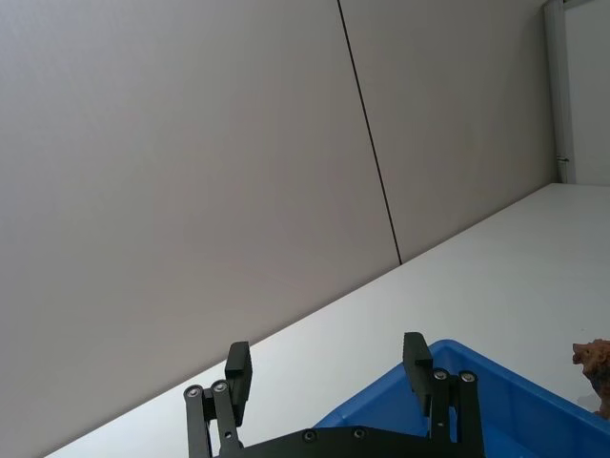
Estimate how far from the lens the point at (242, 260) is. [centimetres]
52.5 cm
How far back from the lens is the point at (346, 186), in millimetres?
581 mm
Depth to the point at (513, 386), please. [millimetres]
282 mm
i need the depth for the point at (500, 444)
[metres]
0.307 m
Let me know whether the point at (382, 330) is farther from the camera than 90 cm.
no
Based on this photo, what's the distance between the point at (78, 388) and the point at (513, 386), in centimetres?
46.8 cm
